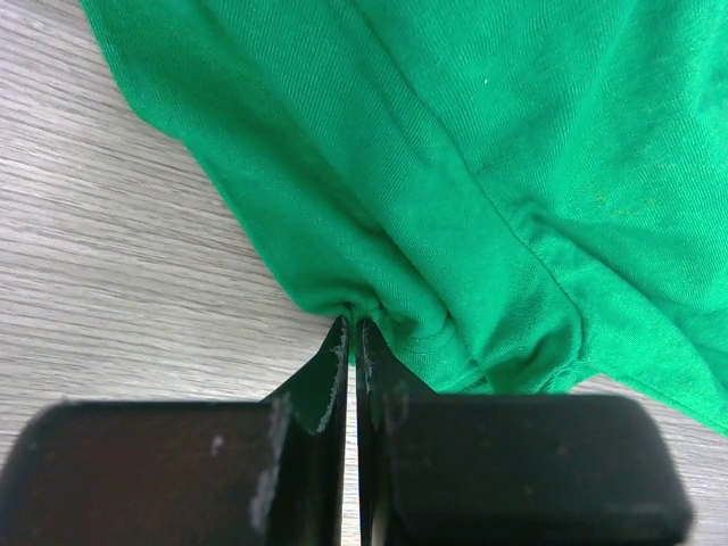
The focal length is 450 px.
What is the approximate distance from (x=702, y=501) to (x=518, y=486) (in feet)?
1.075

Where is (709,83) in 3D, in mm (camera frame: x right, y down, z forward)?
(91, -51, 117)

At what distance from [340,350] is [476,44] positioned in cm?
8.0

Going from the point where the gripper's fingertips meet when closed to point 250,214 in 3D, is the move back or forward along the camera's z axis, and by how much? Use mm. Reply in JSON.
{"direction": "back", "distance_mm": 24}

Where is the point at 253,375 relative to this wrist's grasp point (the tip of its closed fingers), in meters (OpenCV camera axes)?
(-0.034, 0.016, 0.001)

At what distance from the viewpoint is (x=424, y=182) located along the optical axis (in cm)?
12.2

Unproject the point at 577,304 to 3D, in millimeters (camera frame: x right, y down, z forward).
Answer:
(70, 10, 147)

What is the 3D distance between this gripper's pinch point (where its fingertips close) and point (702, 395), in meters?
0.141

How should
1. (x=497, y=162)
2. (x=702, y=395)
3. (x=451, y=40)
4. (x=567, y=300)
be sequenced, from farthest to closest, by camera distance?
(x=702, y=395), (x=567, y=300), (x=497, y=162), (x=451, y=40)

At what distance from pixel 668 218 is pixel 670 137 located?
27 millimetres

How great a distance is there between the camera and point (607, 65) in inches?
4.37

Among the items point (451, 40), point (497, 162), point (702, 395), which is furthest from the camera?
point (702, 395)

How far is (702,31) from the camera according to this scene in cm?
11.0

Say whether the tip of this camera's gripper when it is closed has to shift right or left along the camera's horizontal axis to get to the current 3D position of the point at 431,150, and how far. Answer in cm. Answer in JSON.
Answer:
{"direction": "right", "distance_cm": 2.1}

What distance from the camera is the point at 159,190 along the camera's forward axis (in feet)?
0.392

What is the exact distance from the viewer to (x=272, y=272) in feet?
0.441

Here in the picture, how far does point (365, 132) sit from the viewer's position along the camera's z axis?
0.116 m

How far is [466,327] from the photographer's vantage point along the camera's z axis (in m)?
0.143

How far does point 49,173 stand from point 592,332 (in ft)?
0.548

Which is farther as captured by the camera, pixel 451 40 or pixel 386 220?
pixel 386 220

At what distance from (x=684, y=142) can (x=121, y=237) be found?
157mm

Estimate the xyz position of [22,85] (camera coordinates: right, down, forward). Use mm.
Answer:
(-80, -44, 103)

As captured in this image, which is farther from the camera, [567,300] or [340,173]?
[567,300]

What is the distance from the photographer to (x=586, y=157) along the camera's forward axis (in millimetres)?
125

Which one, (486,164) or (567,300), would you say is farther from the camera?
(567,300)

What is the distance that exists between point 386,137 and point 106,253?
8.3 cm

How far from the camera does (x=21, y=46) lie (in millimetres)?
100
